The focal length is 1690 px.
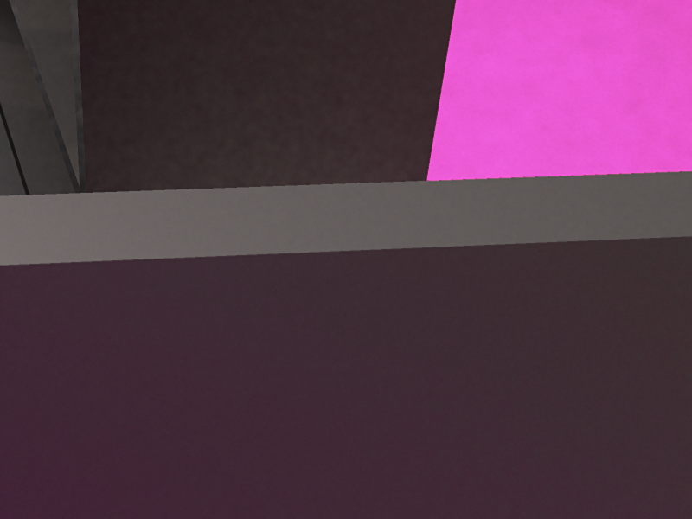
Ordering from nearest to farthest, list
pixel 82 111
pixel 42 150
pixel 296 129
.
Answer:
pixel 82 111, pixel 296 129, pixel 42 150

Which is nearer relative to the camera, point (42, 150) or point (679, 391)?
point (679, 391)

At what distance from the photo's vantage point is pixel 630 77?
2.433m

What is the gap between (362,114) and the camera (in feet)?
2.548

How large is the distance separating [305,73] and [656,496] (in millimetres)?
346

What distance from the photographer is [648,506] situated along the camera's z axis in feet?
1.476

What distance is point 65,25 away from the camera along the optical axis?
2.780 ft

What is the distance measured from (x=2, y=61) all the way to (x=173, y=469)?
2.211ft

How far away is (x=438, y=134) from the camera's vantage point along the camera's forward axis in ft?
7.613

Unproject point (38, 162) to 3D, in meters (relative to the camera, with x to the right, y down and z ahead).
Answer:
(-0.179, -0.057, 0.983)

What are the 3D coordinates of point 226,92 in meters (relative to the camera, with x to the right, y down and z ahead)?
(-0.052, -0.073, 0.737)

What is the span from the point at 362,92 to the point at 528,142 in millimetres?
1579

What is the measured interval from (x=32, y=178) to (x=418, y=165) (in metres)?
0.267

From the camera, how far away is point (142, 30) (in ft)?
2.280

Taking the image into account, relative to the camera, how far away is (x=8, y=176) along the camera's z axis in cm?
99.3

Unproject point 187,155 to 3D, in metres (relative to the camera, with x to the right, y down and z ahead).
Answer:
(-0.071, -0.047, 0.757)

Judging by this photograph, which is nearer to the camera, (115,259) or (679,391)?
(115,259)

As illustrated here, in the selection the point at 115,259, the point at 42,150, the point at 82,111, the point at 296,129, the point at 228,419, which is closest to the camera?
the point at 115,259

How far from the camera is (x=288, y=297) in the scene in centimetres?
36.8

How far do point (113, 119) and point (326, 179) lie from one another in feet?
0.392

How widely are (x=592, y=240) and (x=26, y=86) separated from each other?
2.330 ft

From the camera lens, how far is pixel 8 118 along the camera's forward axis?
3.298ft

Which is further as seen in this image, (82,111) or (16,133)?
(16,133)
